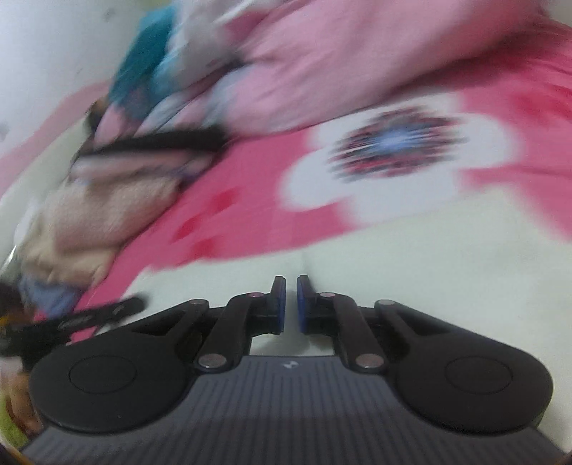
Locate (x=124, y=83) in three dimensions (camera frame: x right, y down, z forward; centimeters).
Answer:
(-49.3, -40.5, 59.1)

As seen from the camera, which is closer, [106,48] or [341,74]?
[341,74]

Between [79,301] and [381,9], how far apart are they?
0.737 meters

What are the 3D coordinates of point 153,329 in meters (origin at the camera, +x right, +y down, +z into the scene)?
(-0.043, 0.033, 0.069)

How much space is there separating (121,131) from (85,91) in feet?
2.638

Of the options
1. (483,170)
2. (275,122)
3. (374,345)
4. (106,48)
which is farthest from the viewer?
(106,48)

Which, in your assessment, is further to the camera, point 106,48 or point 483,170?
point 106,48

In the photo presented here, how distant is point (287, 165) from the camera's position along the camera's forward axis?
1.072ft

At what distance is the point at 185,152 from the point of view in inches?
17.70

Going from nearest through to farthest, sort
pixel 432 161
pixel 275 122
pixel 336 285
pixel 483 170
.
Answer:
pixel 336 285 < pixel 483 170 < pixel 432 161 < pixel 275 122

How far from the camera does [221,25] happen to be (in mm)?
436

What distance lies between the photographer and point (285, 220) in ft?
0.829

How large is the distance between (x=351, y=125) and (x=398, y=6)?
7.75 inches

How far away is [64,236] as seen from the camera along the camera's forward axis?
1.190 feet

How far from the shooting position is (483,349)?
50 mm

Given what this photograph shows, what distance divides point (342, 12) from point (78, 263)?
0.633 m

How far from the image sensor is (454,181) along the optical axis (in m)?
0.177

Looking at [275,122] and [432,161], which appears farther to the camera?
[275,122]

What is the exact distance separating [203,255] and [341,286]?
7.48 inches

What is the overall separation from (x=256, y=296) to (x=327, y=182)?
0.183 metres

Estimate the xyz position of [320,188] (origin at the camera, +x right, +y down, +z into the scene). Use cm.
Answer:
(2.7, -3.2, 26.0)

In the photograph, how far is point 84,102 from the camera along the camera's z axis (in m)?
1.054

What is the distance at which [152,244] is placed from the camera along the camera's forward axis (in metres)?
0.386
